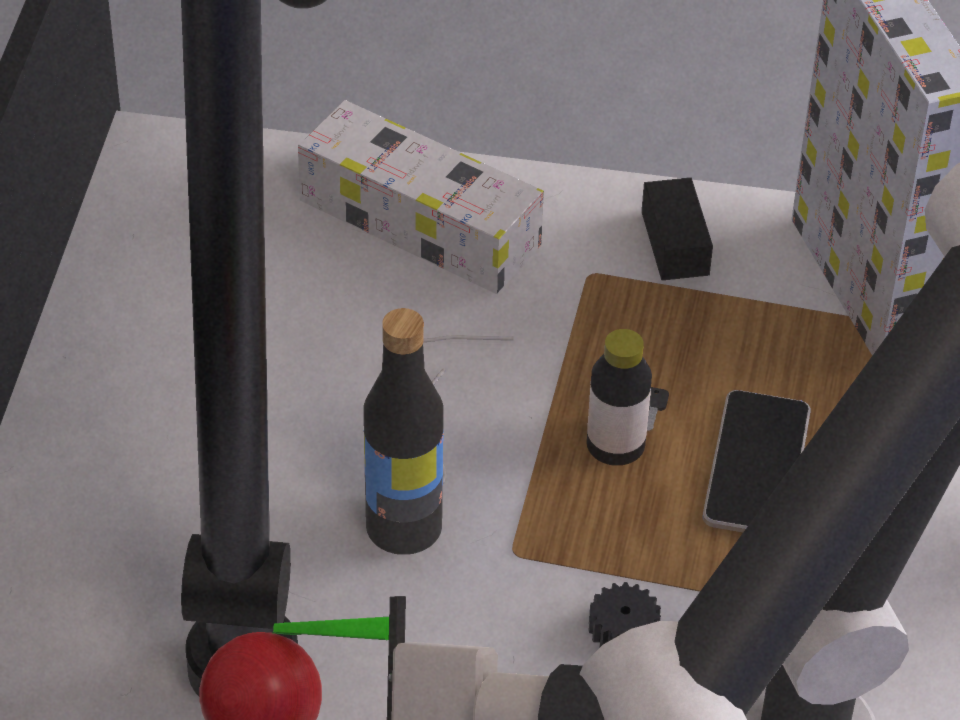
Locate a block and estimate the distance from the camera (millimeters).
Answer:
(676,229), 2284 millimeters

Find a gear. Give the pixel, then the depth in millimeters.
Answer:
(621, 611), 2034 millimeters

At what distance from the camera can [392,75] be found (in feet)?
11.119

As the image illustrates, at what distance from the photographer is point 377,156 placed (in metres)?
2.296

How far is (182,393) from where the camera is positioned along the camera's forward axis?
2199mm

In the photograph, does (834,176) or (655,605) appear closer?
(655,605)

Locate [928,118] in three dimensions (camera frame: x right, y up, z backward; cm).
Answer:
(33.8, 18.2, -202.6)

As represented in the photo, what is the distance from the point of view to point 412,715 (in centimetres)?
162.9

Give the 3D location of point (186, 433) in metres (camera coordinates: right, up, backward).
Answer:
(-0.237, -0.059, -2.170)

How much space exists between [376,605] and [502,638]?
101mm

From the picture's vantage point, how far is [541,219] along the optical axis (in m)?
2.296

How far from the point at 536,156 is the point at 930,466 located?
1.636m

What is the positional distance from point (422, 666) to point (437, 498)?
444 millimetres

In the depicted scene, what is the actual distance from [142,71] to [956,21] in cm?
104.9

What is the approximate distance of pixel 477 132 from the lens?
332.0 centimetres

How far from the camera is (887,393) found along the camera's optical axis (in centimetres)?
157.1

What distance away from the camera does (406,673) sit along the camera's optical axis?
1.631 meters

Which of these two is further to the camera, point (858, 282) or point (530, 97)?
point (530, 97)

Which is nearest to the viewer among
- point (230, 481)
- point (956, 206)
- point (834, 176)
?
point (956, 206)
